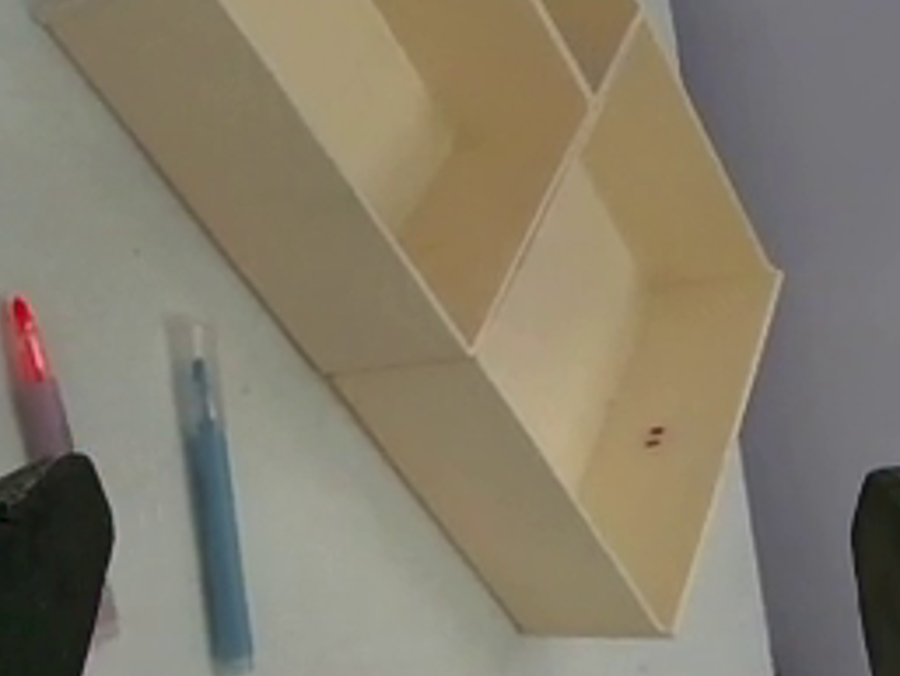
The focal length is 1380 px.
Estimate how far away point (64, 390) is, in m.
0.422
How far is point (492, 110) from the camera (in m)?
0.587
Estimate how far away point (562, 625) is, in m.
0.592
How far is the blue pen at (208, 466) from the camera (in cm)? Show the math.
Physical span ≈ 12.1 cm
Edges: (188, 315), (236, 672)
Apparent span = √((236 - 188)² + (672 - 315)²) = 360 px
Distance = focal length × physical span / apparent span = 1380 × 12.1 / 360 = 46.4 cm
